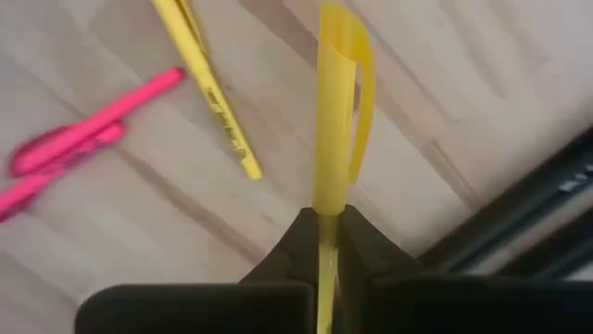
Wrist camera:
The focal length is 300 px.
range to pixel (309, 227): 3.3 inches
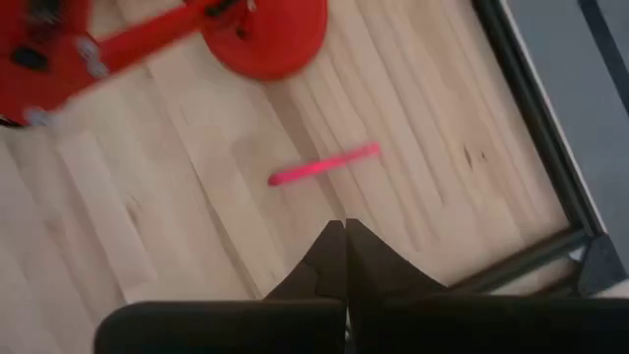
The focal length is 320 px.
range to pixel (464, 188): 15.2 inches
